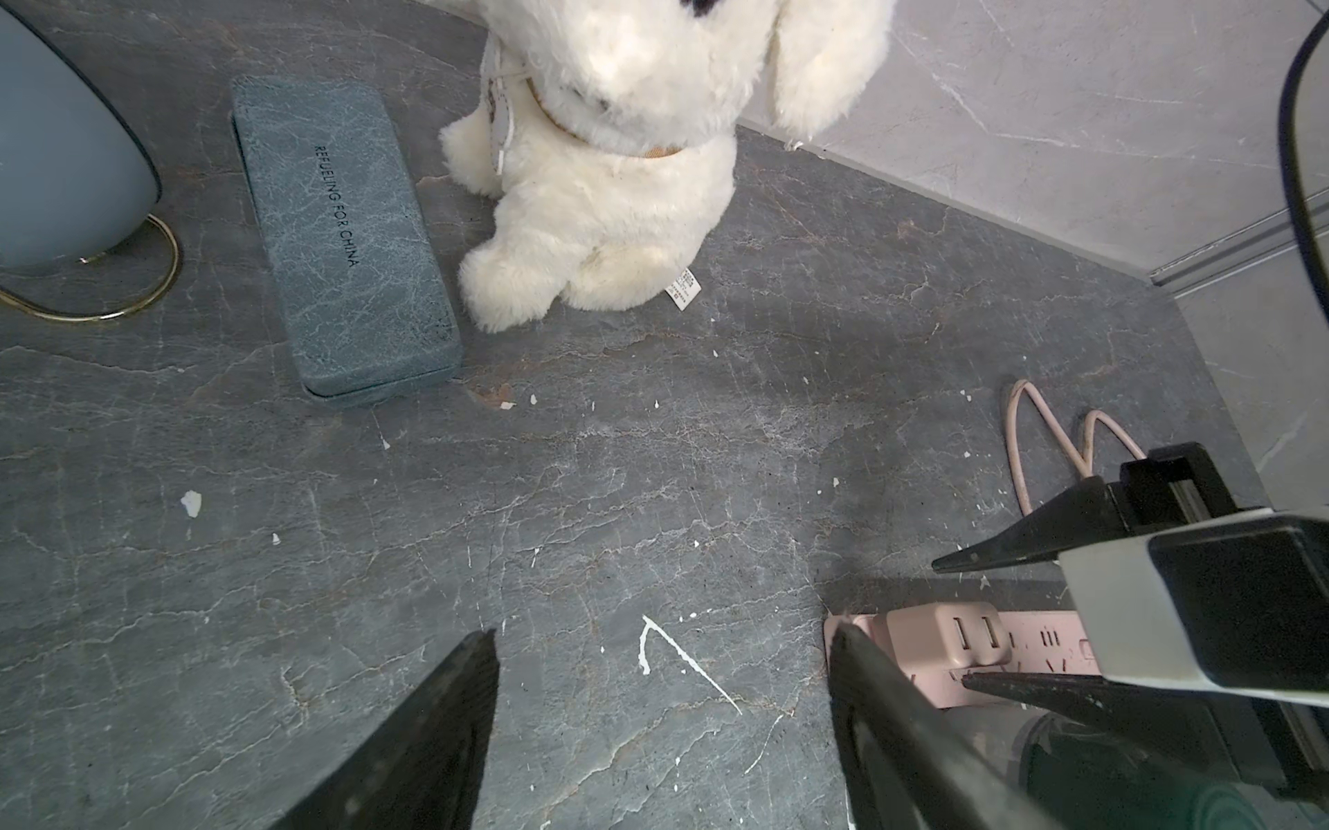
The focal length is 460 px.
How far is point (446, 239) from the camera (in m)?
0.270
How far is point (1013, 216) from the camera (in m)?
0.535
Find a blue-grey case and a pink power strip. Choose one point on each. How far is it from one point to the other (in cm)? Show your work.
Blue-grey case: at (362, 292), depth ≈ 21.2 cm
Pink power strip: at (1045, 635), depth ≈ 29.2 cm
Difference in the image plane ≈ 42.1 cm
Depth difference = 29.2 − 21.2 = 8.0 cm
Total distance = √(difference in the image plane² + depth difference²) = √(42.1² + 8.0²) = 42.9 cm
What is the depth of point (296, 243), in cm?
20.9
